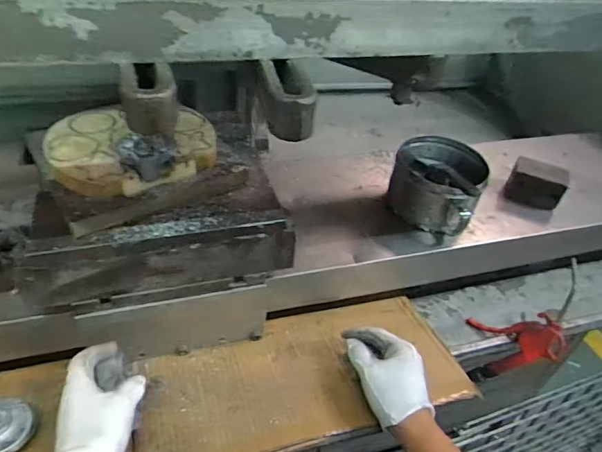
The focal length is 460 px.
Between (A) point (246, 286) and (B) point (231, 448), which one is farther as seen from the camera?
(A) point (246, 286)

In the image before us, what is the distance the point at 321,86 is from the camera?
1202mm

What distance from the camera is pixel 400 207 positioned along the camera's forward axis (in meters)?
0.70

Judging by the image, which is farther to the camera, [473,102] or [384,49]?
[473,102]

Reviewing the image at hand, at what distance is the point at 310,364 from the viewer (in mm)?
588

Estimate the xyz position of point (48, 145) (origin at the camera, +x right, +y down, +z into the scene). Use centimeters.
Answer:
(-26.9, -8.6, 48.5)

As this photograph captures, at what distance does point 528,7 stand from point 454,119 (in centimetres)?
90.5

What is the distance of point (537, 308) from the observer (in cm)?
78.0

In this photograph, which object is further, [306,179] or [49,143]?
[306,179]

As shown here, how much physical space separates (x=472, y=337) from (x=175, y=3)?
2.096 ft

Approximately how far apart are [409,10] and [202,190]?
28.3cm

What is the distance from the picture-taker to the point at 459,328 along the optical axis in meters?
0.73

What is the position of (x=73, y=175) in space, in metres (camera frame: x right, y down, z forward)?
(-0.223, -0.049, 0.449)

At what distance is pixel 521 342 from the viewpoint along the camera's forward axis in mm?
684

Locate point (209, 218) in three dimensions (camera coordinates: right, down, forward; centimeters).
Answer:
(-9.6, -0.8, 48.1)

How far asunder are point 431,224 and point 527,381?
64.0 cm

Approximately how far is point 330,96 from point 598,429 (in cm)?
108.5

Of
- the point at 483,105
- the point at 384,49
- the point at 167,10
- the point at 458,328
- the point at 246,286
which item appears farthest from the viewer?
the point at 483,105

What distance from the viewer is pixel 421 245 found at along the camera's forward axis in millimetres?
696

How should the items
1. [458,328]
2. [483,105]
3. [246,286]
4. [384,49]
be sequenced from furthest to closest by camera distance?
[483,105], [458,328], [246,286], [384,49]

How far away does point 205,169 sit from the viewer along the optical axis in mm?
513

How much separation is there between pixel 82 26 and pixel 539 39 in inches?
13.21

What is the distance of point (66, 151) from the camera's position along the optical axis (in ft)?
1.58
